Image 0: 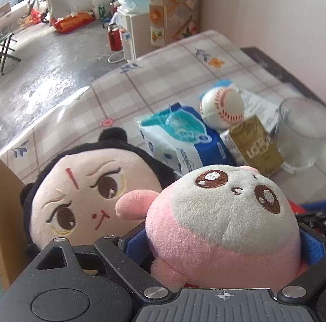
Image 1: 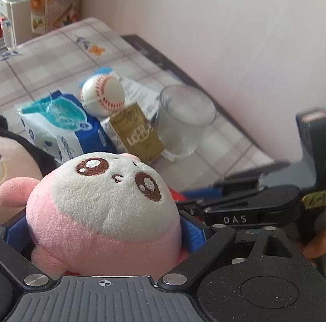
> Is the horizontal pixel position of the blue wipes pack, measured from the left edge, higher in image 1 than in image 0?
no
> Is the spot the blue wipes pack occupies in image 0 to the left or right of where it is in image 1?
right
